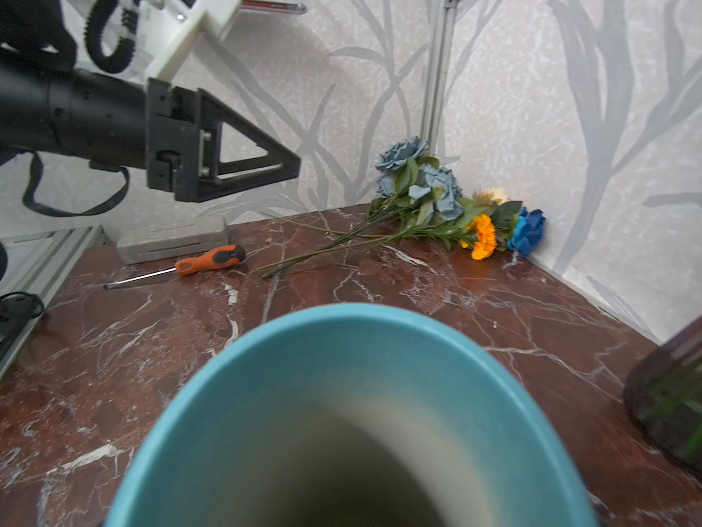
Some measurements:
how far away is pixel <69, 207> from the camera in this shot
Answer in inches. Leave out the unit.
21.9
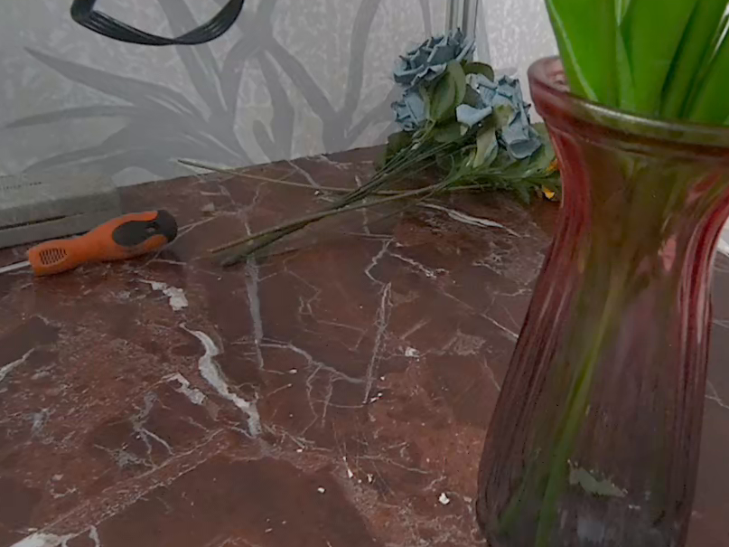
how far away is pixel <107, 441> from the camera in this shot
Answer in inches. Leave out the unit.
14.9
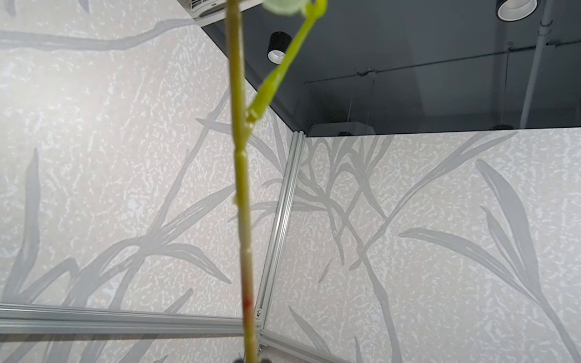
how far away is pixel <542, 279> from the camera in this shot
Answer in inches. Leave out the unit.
26.3
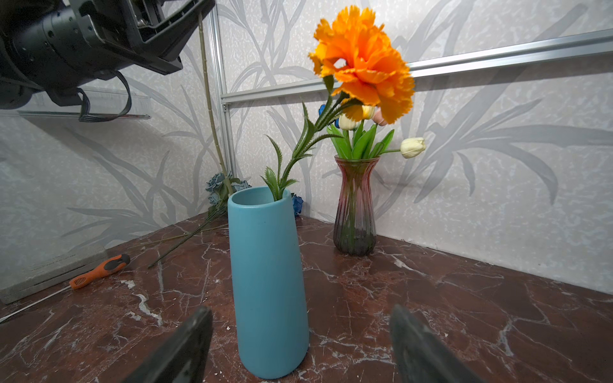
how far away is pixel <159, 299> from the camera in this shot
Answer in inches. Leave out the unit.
16.1
